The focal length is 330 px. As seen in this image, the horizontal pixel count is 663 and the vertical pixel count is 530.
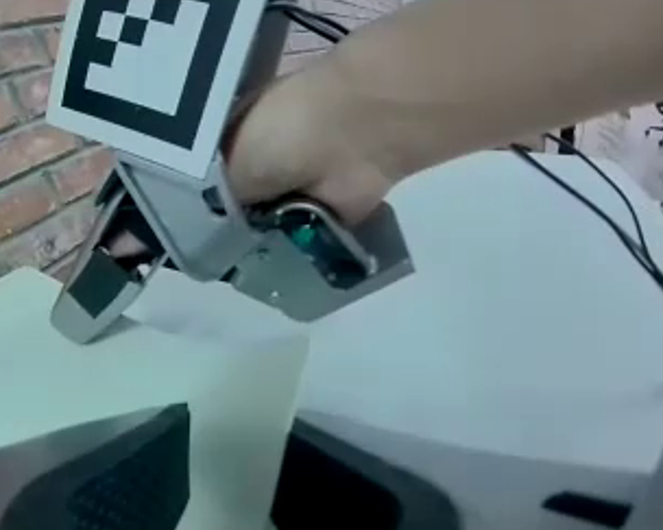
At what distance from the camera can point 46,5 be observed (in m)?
0.237

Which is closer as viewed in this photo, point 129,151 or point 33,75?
point 129,151

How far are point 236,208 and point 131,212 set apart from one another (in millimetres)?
50

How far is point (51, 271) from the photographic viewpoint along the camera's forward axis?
12.51 inches

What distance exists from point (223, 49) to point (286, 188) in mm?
58

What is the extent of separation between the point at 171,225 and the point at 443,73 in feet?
0.344

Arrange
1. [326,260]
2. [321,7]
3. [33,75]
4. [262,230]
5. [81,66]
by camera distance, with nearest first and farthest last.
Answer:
[81,66] → [262,230] → [326,260] → [33,75] → [321,7]

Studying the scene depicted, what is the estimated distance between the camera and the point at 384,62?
103mm

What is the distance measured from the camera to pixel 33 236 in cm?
28.8

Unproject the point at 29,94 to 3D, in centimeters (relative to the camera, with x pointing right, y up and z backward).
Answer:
(-34.1, 20.8, -25.0)

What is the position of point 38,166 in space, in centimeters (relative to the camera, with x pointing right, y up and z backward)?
(-34.3, 12.1, -28.0)

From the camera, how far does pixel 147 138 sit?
0.086m

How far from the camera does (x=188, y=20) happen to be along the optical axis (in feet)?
0.241

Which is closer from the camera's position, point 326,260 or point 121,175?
point 121,175

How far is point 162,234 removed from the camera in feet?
0.334

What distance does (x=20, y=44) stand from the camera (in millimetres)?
223

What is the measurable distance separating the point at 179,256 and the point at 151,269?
0.106 feet
